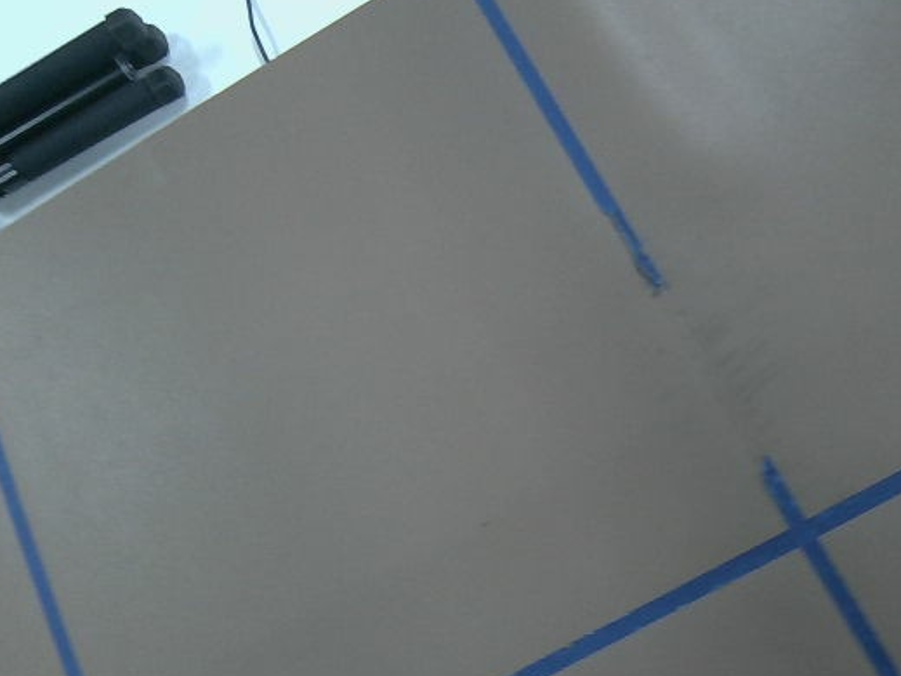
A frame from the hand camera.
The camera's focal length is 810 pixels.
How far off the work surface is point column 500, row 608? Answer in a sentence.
It's 0 mm up.
